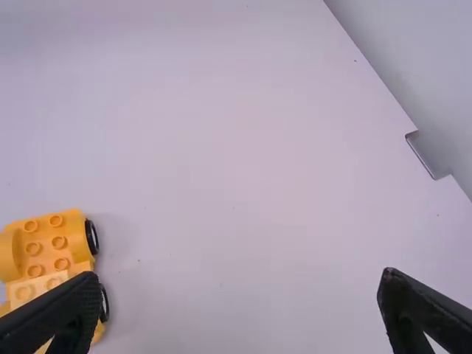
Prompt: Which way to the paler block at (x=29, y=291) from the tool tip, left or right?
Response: The paler block at (x=29, y=291)? left.

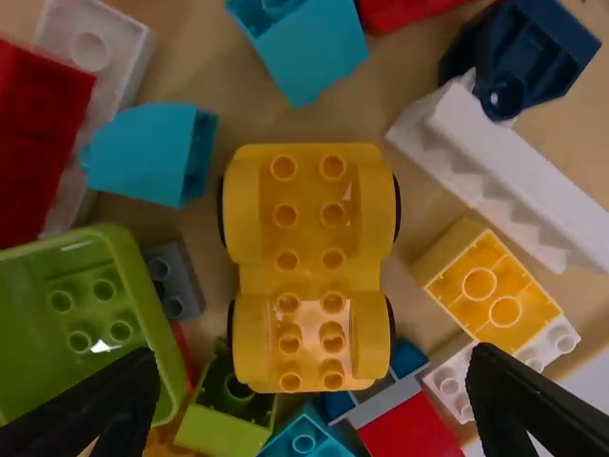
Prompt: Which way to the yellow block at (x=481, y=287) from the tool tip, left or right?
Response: The yellow block at (x=481, y=287)? right.

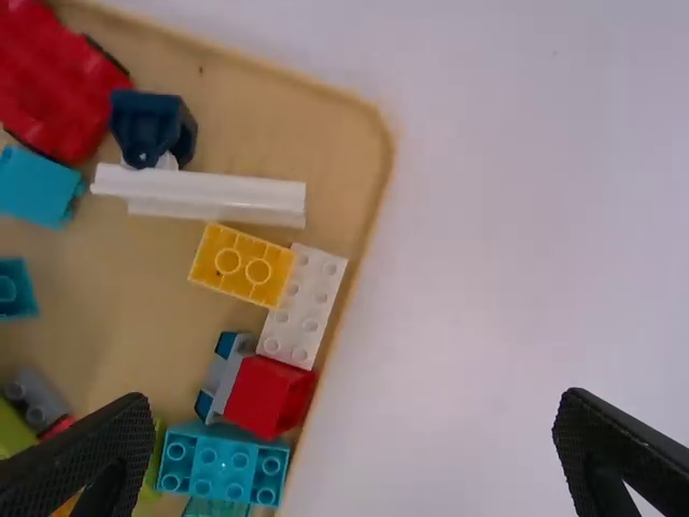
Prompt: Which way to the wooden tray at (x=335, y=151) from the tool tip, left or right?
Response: The wooden tray at (x=335, y=151)? left.

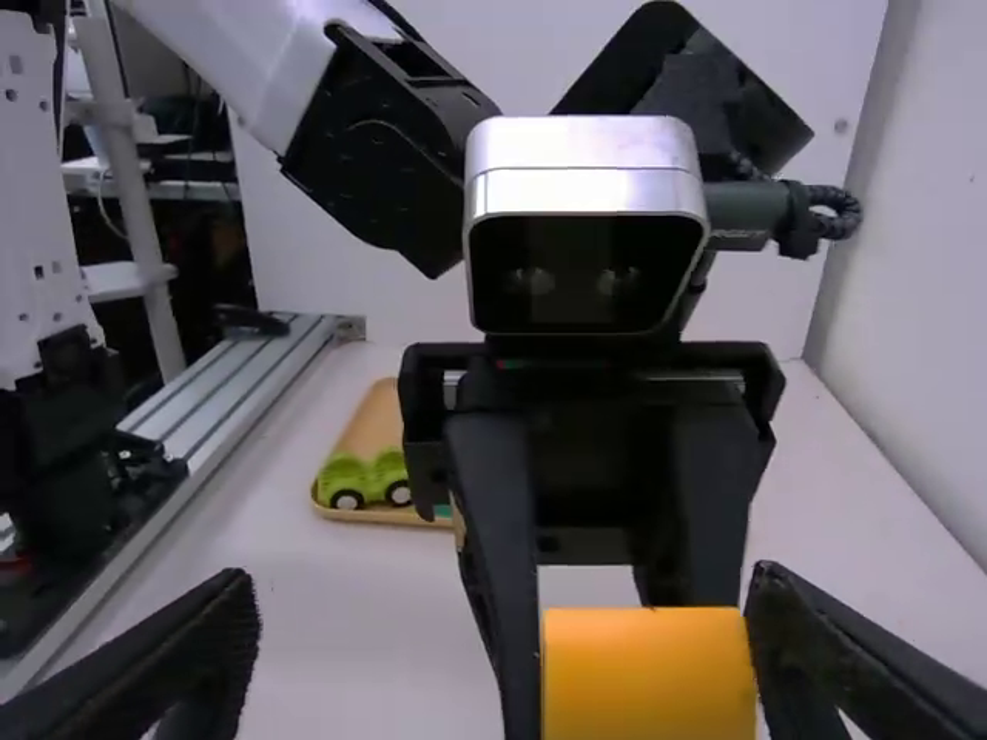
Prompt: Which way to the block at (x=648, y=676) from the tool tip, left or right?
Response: The block at (x=648, y=676)? right.

